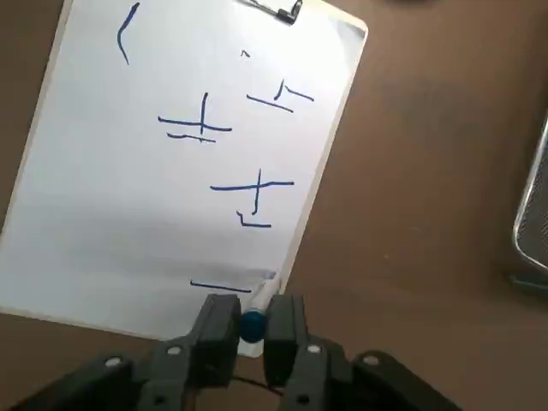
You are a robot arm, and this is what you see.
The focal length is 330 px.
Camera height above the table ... 0.275 m
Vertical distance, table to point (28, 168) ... 0.000 m
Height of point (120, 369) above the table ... 0.184 m
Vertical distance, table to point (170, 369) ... 0.186 m
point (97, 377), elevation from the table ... 0.187 m
